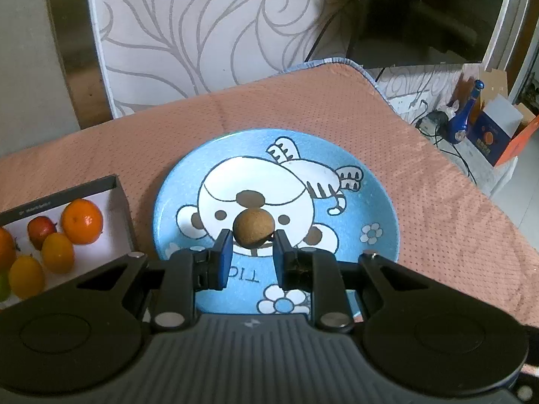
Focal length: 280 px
Prompt: With the gripper fingers opening to 3.9 centimeters, is the small round brown fruit at (254, 224) narrow enough to fit between them? (yes/no)
Response: yes

Prompt: With respect to the small round brown fruit at (254, 224), what is the relative position of the blue cartoon plate at (319, 193) along the camera's left/right, up/down and forward/back axes? [cm] No need to be exact.
Response: 7 centimeters right, then 1 centimeter up, then 12 centimeters forward

